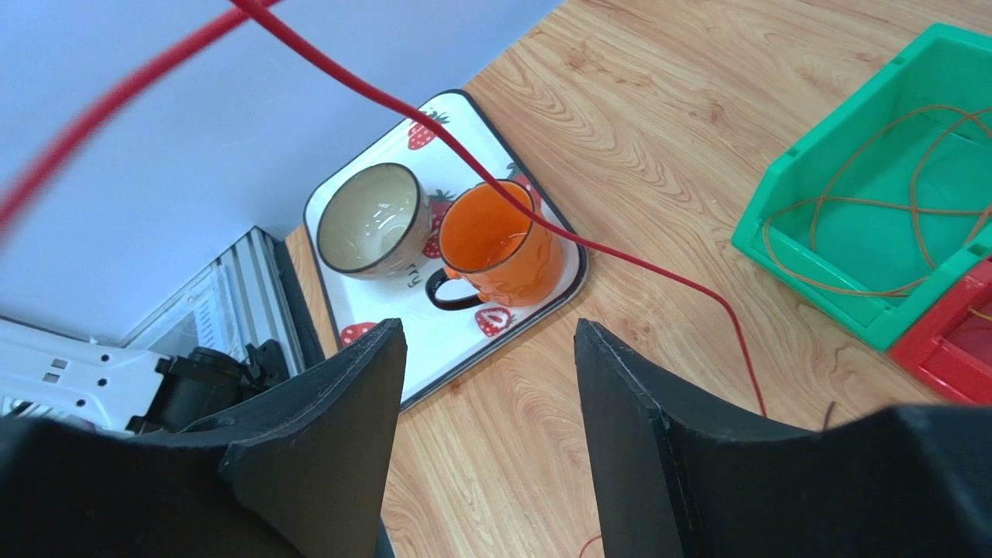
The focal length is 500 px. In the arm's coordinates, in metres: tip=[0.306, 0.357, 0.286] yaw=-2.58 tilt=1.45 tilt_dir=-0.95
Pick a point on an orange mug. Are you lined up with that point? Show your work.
Orange mug: pixel (518, 272)
Where the gripper would land if lowered straight down: (646, 478)
Gap right in the picture ~ -0.066 m
Gap up in the picture ~ 0.151 m
Picture right, in the arm's axes = (cos(yaw), sin(yaw)) = (cos(-2.58), sin(-2.58)) = (-0.846, -0.533)
Picture up, in the arm's axes = (-sin(yaw), cos(yaw)) = (0.533, -0.846)
Move = gap right * picture right + gap up * picture up = -0.066 * (-0.846, -0.533) + 0.151 * (0.533, -0.846) = (0.136, -0.093) m
Goal = tip + move = (0.306, 0.357) + (0.136, -0.093) = (0.442, 0.264) m
Length of the move = sqrt(0.136**2 + (-0.093)**2) = 0.165 m
Lined up (within 0.02 m)? 0.165 >= 0.02, so no
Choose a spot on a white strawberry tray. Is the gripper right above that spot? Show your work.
White strawberry tray: pixel (452, 338)
Where the gripper would land if lowered straight down: (646, 478)
Gap right in the picture ~ -0.160 m
Gap up in the picture ~ 0.138 m
Picture right, in the arm's axes = (cos(yaw), sin(yaw)) = (cos(-2.58), sin(-2.58)) = (-0.846, -0.533)
Picture up, in the arm's axes = (-sin(yaw), cos(yaw)) = (0.533, -0.846)
Move = gap right * picture right + gap up * picture up = -0.160 * (-0.846, -0.533) + 0.138 * (0.533, -0.846) = (0.209, -0.031) m
Goal = tip + move = (0.306, 0.357) + (0.209, -0.031) = (0.515, 0.326) m
Length of the move = sqrt(0.209**2 + (-0.031)**2) = 0.211 m
Lined up (within 0.02 m)? 0.211 >= 0.02, so no
